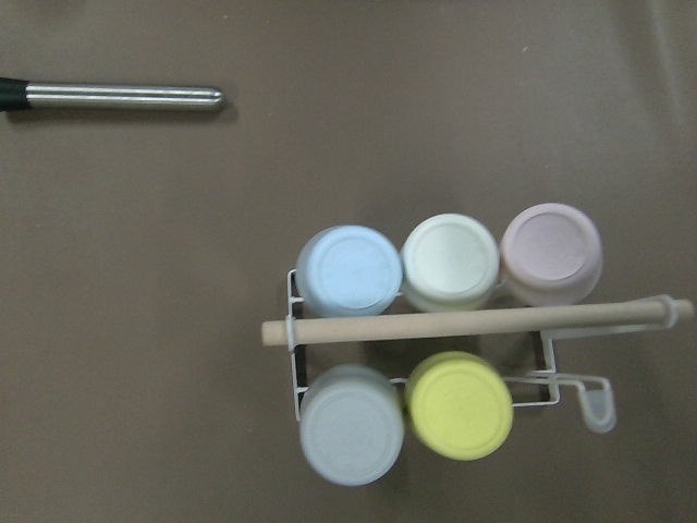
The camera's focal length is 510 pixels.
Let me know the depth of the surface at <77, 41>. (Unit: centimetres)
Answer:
48.6 cm.
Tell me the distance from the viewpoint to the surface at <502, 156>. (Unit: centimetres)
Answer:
49.7 cm.
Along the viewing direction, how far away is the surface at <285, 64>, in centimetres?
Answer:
49.9 cm.
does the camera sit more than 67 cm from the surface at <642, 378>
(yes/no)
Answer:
No.
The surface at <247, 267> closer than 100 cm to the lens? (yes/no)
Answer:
Yes.
